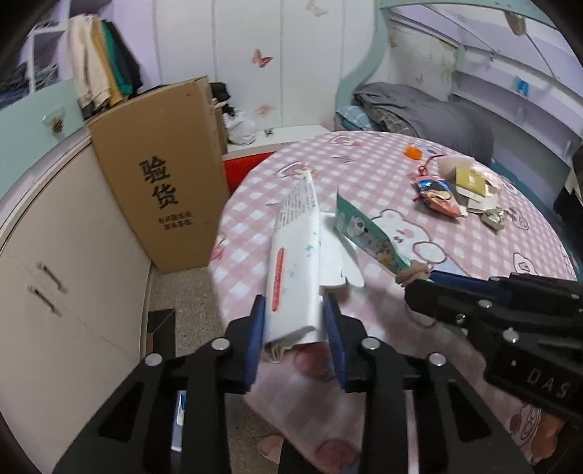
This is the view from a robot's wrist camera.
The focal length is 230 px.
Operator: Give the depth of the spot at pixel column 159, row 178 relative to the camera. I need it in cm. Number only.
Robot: 70.0
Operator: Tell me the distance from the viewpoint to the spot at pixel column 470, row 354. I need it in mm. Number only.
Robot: 107
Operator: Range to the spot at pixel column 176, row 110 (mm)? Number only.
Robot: 560
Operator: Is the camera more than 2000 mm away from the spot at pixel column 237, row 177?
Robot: No
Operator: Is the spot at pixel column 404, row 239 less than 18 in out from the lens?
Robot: Yes
